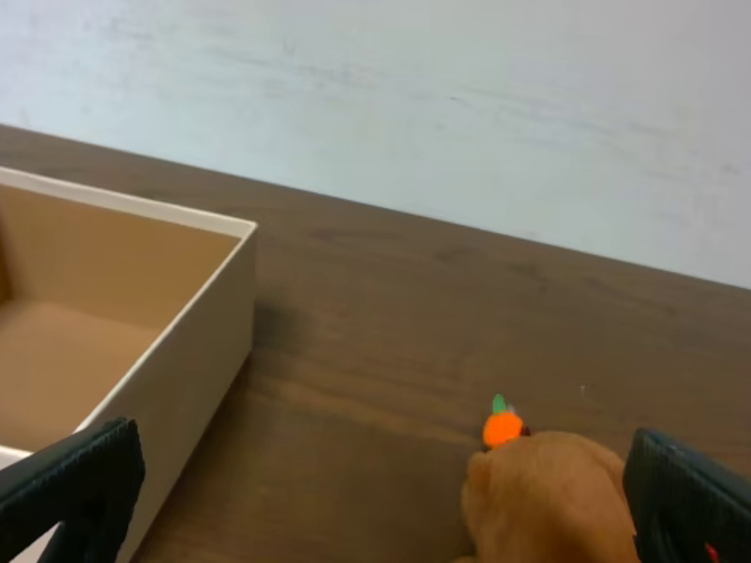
Estimate how far the brown plush sits to the left or right of the gripper tips.
right by 6.9 cm
find the forward offset of the brown plush from the fingertips along the gripper's axis
approximately 7.9 cm
How much do I need to move up or down, in my own frame, to center the gripper on the brown plush?
down by 9.7 cm
